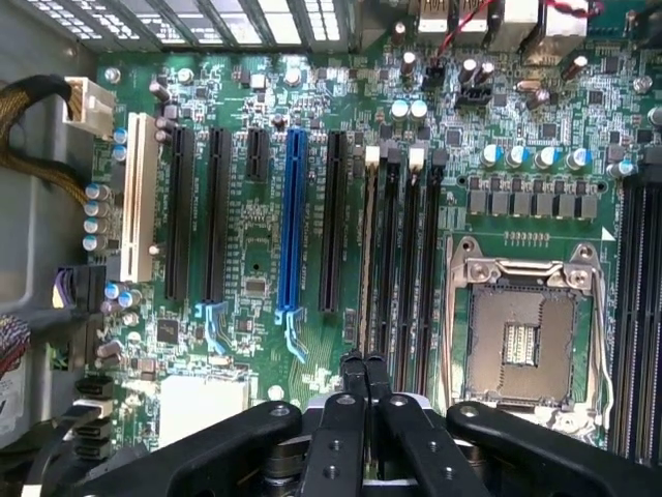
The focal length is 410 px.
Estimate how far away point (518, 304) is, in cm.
19.8
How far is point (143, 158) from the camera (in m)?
0.205
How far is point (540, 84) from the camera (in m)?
0.197
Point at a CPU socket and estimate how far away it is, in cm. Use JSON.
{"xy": [522, 343], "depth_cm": 19.9}
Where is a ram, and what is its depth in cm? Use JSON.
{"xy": [367, 250], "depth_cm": 20.4}
